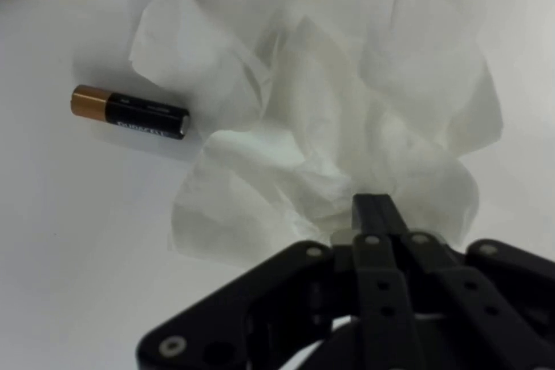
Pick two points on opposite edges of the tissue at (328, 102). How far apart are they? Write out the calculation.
Real size ≈ 12.1 cm
Edges: (195, 116), (494, 86)
Apparent size = √((494 − 195)² + (116 − 86)²) = 301 px
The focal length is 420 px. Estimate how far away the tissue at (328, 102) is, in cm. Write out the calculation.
Depth = focal length × real size / apparent size = 420 × 12.1 / 301 = 16.9 cm
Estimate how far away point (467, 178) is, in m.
0.160
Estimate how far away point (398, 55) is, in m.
0.153
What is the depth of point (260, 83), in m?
0.165
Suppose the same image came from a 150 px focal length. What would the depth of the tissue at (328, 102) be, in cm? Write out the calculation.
Depth = focal length × real size / apparent size = 150 × 12.1 / 301 = 6.0 cm
